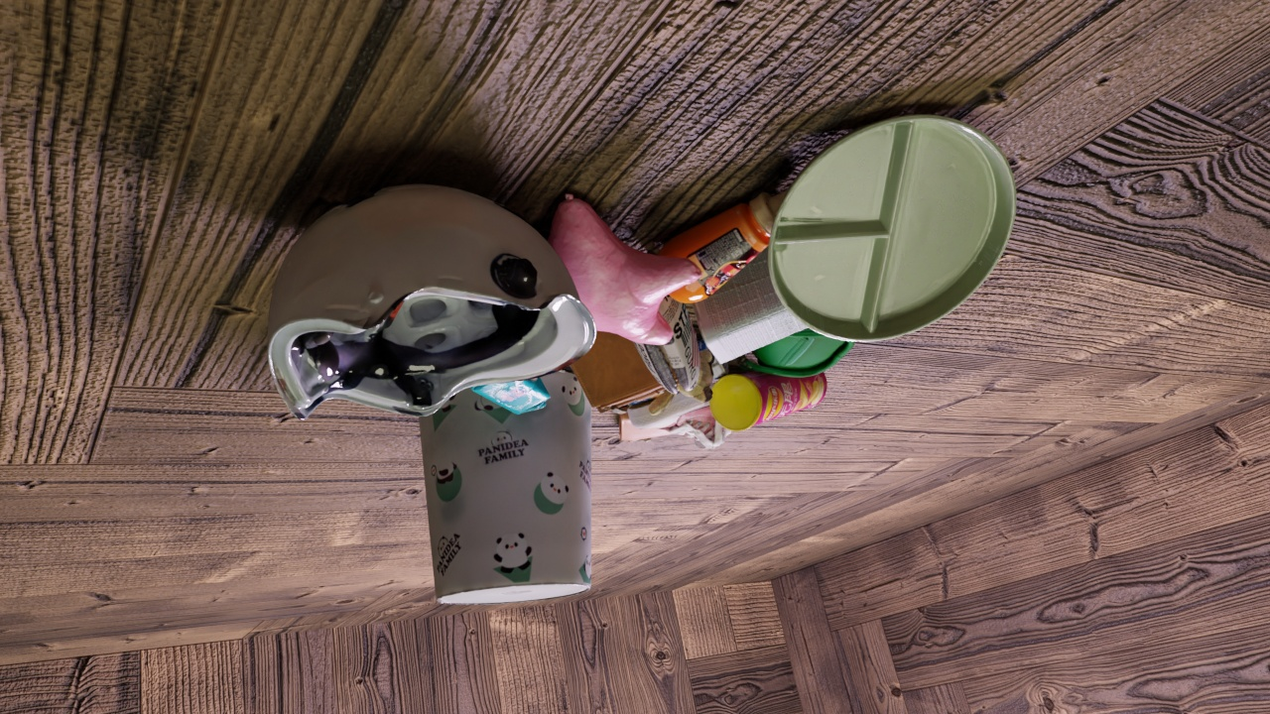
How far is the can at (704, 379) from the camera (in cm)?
115.4
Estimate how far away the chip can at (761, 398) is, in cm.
120.3
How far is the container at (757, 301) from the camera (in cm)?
95.7
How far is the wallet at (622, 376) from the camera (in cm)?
103.4
